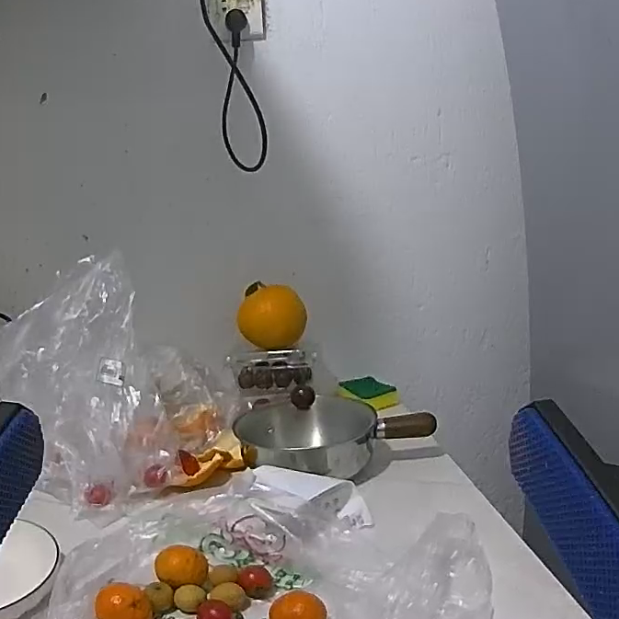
Compared to the empty white plate at (17, 567), is the steel saucepan down or up on screen?
Answer: up
With respect to the big orange at (272, 315), where is the empty white plate at (17, 567) in depth from the camera: farther or closer?
Answer: closer
Considering the location of the big orange at (272, 315), what displacement along the camera's left/right, up/down and forward/back would the steel saucepan at (312, 438) need to reach it?
Answer: 4.6 cm left, 12.4 cm up, 14.2 cm forward
